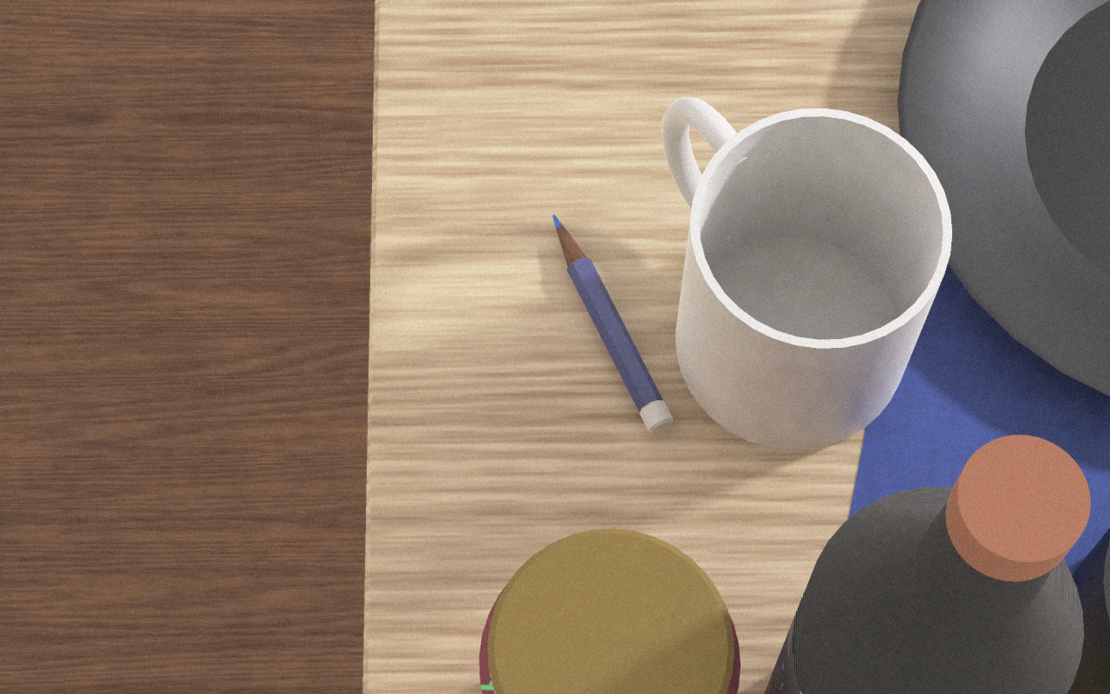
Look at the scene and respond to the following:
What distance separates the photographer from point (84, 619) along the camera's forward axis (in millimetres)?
1779

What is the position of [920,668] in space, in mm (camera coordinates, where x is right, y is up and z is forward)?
(94, -82, 586)

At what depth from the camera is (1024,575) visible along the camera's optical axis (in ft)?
1.711

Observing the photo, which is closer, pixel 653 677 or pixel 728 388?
pixel 653 677

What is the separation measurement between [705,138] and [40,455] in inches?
45.39

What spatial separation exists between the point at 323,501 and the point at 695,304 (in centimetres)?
107.1

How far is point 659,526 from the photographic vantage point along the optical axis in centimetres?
82.6

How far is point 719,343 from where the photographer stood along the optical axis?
77.3cm

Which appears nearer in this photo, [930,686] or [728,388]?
[930,686]

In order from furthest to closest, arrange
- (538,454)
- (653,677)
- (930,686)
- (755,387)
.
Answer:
(538,454), (755,387), (653,677), (930,686)

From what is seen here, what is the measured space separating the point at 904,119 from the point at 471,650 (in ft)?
0.838

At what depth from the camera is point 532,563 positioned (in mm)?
666

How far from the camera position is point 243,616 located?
1.779 m

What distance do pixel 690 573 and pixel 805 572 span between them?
0.536 ft

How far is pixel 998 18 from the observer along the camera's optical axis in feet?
2.901

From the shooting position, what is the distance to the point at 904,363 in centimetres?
79.9

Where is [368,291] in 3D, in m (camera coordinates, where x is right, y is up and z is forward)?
(-0.153, 0.046, 1.875)

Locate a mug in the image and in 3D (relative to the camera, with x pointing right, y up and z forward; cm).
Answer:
[802,267], at (9.3, 3.0, 85.6)
